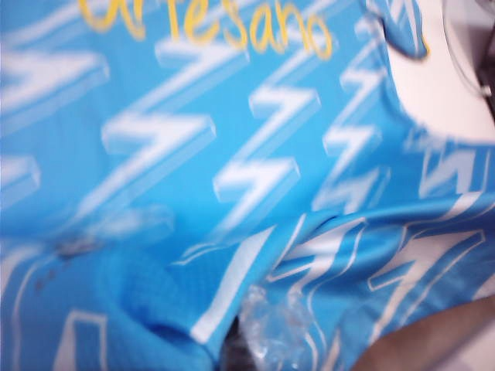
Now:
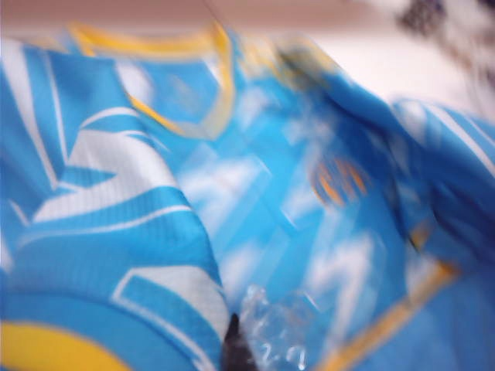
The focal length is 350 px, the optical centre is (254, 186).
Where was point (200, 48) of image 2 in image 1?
out of view
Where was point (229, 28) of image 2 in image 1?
out of view
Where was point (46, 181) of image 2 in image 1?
out of view
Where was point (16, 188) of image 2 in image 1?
out of view
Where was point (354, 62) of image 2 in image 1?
out of view
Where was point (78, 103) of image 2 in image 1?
out of view
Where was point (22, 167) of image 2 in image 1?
out of view
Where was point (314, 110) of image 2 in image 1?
out of view
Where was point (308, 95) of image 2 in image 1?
out of view
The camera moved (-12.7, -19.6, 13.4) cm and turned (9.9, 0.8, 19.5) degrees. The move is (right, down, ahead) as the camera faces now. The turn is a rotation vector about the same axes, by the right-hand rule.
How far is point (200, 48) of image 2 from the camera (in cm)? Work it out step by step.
Match in image 1: out of view, so can't triangulate
Estimated depth ≈ 36.9 cm
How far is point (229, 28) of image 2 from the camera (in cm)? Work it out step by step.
Match in image 1: out of view, so can't triangulate
Estimated depth ≈ 41.4 cm
